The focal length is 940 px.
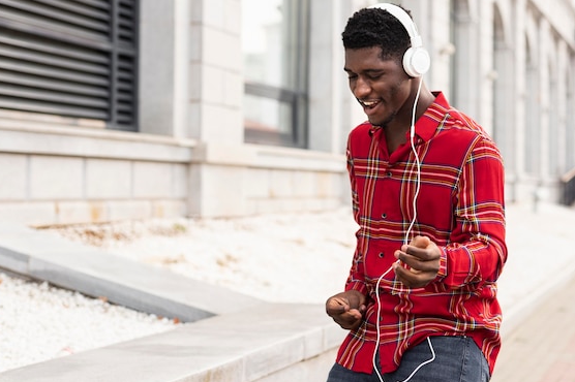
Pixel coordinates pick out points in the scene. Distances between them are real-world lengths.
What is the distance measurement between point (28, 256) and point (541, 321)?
226 inches

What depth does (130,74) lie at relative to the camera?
1047 centimetres

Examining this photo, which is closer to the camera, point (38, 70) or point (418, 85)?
point (418, 85)

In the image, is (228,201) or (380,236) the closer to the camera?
(380,236)

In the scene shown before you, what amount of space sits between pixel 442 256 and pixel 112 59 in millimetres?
8289

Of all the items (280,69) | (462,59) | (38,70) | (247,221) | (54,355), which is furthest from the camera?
(462,59)

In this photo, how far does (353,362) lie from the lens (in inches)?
102

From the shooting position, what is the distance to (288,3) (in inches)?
550

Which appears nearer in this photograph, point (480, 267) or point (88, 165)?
point (480, 267)

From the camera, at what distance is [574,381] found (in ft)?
22.9

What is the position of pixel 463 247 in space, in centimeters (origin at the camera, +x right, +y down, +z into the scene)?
(44, 14, 235)

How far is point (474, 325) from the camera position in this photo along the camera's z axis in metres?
2.46

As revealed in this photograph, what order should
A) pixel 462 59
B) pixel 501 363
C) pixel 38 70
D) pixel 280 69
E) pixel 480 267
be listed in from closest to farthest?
pixel 480 267 < pixel 501 363 < pixel 38 70 < pixel 280 69 < pixel 462 59

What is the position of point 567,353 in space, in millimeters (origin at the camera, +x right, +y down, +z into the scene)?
(2417, 1408, 8107)

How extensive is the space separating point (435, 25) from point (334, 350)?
532 inches

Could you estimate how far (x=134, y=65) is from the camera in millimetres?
10459

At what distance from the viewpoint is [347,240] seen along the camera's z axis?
11.0 meters

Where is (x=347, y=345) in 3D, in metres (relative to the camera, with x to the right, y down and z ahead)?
(0.17, 0.44, 2.65)

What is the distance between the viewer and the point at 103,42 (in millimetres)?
10001

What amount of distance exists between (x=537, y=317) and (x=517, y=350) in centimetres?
192

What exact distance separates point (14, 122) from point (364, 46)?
6145 millimetres

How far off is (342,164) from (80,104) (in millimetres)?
5192

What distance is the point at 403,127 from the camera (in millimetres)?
2575
